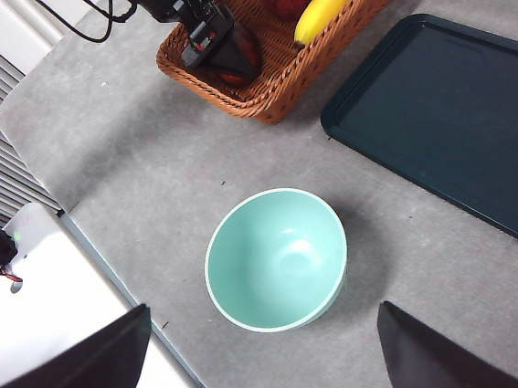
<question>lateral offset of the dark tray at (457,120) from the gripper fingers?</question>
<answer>7 inches to the right</answer>
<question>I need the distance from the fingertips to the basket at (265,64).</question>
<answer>16 inches</answer>
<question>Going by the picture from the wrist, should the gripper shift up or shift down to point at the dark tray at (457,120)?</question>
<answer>Up</answer>
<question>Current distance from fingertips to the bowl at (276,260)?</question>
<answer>10 inches</answer>
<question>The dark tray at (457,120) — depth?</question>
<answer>15 inches</answer>
